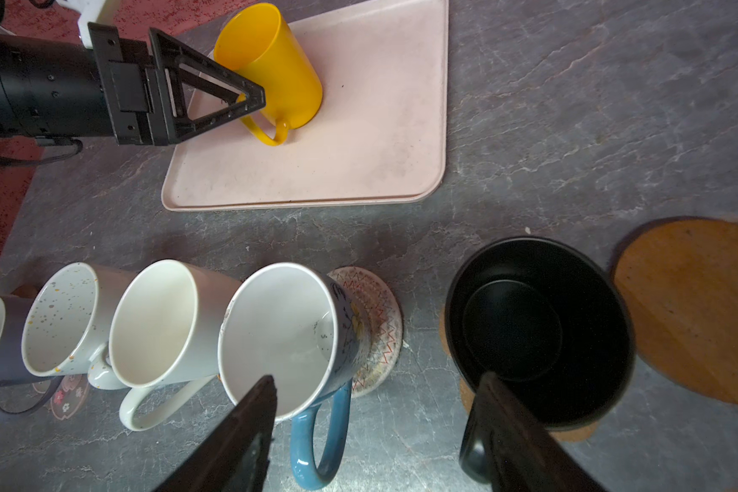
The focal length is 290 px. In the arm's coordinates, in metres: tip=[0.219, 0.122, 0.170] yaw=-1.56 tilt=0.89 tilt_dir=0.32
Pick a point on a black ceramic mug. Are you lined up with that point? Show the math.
Black ceramic mug: pixel (539, 327)
Where the gripper would land if lowered vertically: (437, 365)
Gap right in the picture ~ 0.078 m
Gap up in the picture ~ 0.026 m
Picture right, in the arm's axes = (cos(yaw), sin(yaw)) = (cos(-1.56), sin(-1.56)) = (0.011, -1.000)
Picture up, in the arm's axes = (-sin(yaw), cos(yaw)) = (1.000, 0.011)
Move = gap right * picture right + gap up * picture up = 0.078 * (0.011, -1.000) + 0.026 * (1.000, 0.011) = (0.027, -0.078) m
Target = tip + move = (0.219, 0.122) + (0.027, -0.078) = (0.246, 0.044) m
Length of the move = sqrt(0.027**2 + (-0.078)**2) = 0.083 m
Lined up (within 0.02 m)? 0.083 >= 0.02, so no
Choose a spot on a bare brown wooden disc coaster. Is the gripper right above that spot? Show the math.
Bare brown wooden disc coaster: pixel (702, 309)
Where the gripper would land if lowered vertically: (437, 365)
Gap right in the picture ~ 0.174 m
Gap up in the picture ~ 0.034 m
Picture right, in the arm's axes = (cos(yaw), sin(yaw)) = (cos(-1.56), sin(-1.56)) = (0.011, -1.000)
Picture up, in the arm's axes = (-sin(yaw), cos(yaw)) = (1.000, 0.011)
Move = gap right * picture right + gap up * picture up = 0.174 * (0.011, -1.000) + 0.034 * (1.000, 0.011) = (0.036, -0.174) m
Target = tip + move = (0.219, 0.122) + (0.036, -0.174) = (0.255, -0.052) m
Length of the move = sqrt(0.036**2 + (-0.174)**2) = 0.178 m
Lined up (within 0.02 m)? 0.178 >= 0.02, so no
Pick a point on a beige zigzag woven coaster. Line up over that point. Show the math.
Beige zigzag woven coaster: pixel (380, 327)
Where the gripper would land if lowered vertically: (437, 365)
Gap right in the picture ~ -0.046 m
Gap up in the picture ~ 0.028 m
Picture right, in the arm's axes = (cos(yaw), sin(yaw)) = (cos(-1.56), sin(-1.56)) = (0.011, -1.000)
Picture up, in the arm's axes = (-sin(yaw), cos(yaw)) = (1.000, 0.011)
Move = gap right * picture right + gap up * picture up = -0.046 * (0.011, -1.000) + 0.028 * (1.000, 0.011) = (0.027, 0.046) m
Target = tip + move = (0.219, 0.122) + (0.027, 0.046) = (0.246, 0.168) m
Length of the move = sqrt(0.027**2 + 0.046**2) = 0.053 m
Lined up already (within 0.02 m)? 0.053 >= 0.02, so no
